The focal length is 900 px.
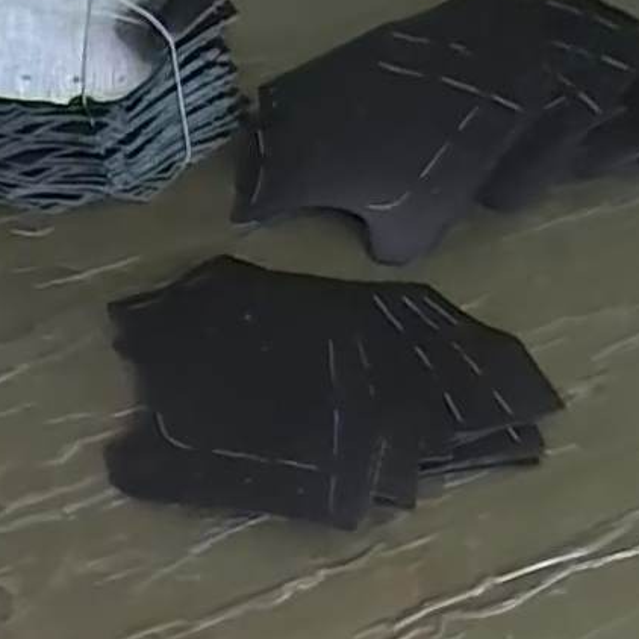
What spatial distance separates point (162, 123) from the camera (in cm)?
45.2

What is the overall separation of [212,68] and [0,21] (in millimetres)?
102

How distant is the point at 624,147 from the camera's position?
47.2 centimetres

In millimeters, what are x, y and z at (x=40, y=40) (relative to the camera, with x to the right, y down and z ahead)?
(-125, -125, 407)

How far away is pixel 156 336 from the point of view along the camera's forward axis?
390 millimetres

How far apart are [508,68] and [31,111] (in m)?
0.23

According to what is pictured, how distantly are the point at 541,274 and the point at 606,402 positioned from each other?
0.07m

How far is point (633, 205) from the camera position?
18.38 inches

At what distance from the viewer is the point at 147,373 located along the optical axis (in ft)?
1.26

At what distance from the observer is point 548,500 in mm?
355

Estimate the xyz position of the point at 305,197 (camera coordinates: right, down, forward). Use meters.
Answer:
(-0.007, -0.060, 0.450)

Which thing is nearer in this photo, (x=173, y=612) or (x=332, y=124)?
(x=173, y=612)

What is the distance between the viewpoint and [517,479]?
36.0cm

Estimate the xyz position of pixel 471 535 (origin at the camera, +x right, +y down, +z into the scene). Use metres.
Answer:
(0.059, 0.083, 0.343)

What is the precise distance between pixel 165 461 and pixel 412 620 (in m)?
0.11

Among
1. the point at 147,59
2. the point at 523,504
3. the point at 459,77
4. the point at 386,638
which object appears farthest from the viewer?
the point at 459,77

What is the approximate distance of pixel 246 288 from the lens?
39.5 centimetres

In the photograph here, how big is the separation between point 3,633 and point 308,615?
0.358 feet

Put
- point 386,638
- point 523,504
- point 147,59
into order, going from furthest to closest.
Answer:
point 147,59 > point 523,504 > point 386,638

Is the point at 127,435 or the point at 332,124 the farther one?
the point at 332,124

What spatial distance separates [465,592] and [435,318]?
0.422 ft

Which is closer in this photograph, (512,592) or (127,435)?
(512,592)

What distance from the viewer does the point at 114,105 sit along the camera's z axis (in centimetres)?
41.4
